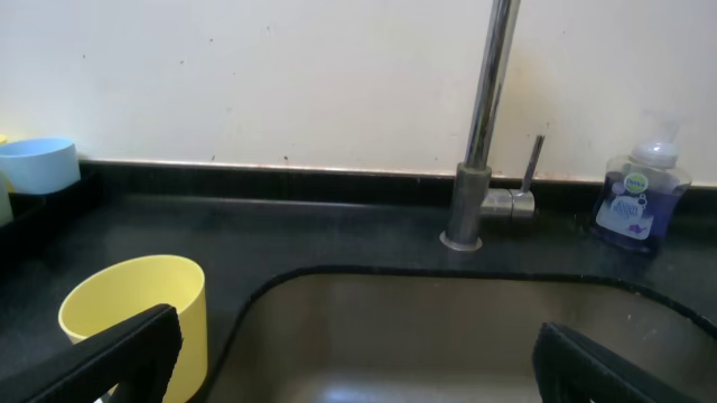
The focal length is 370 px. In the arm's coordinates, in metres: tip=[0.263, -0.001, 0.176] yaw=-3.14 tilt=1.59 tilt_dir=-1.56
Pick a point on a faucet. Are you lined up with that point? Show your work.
Faucet: at (476, 202)
Where the gripper would land, going straight down: below the picture
Gap right in the picture: about 0.121 m
Gap up in the picture: about 0.277 m
Picture right, in the arm's axes = (cos(yaw), sin(yaw)) = (cos(-3.14), sin(-3.14)) = (-1.000, -0.002)
Picture up, in the arm's axes = (-sin(yaw), cos(yaw)) = (0.002, -1.000)
Move = gap right * picture right + gap up * picture up = 0.121 * (-1.000, -0.002) + 0.277 * (0.002, -1.000) = (-0.120, -0.277) m
New position = tip + move = (0.263, -0.001) + (-0.120, -0.277) = (0.143, -0.278) m
Length of the move = sqrt((-0.120)^2 + (-0.277)^2) = 0.302 m
Lined up (within 0.02 m)? 0.302 >= 0.02, so no
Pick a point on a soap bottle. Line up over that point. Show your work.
Soap bottle: at (645, 185)
Where the gripper would land, going straight down: below the picture
Gap right in the picture: about 0.316 m
Gap up in the picture: about 0.304 m
Picture right, in the arm's axes = (cos(yaw), sin(yaw)) = (cos(-3.14), sin(-3.14)) = (-1.000, -0.002)
Picture up, in the arm's axes = (-sin(yaw), cos(yaw)) = (0.002, -1.000)
Move = gap right * picture right + gap up * picture up = 0.316 * (-1.000, -0.002) + 0.304 * (0.002, -1.000) = (-0.315, -0.305) m
New position = tip + move = (0.263, -0.001) + (-0.315, -0.305) = (-0.052, -0.306) m
Length of the move = sqrt((-0.315)^2 + (-0.305)^2) = 0.438 m
Already lined up (within 0.02 m)? 0.438 >= 0.02, so no
